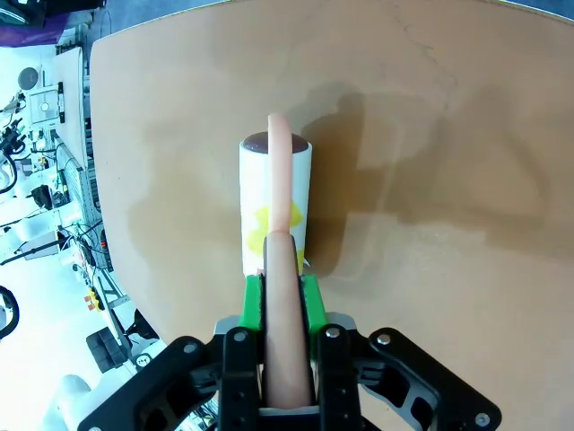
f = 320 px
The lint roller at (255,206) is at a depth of 19.1 cm.
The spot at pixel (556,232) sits 12.1 cm from the camera.
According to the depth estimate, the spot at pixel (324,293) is 25.1 cm from the camera.
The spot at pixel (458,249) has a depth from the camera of 16.4 cm.
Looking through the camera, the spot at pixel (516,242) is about 13.9 cm away.
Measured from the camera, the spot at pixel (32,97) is 138.4 cm away.
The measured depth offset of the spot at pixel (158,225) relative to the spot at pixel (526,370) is 30.7 cm.
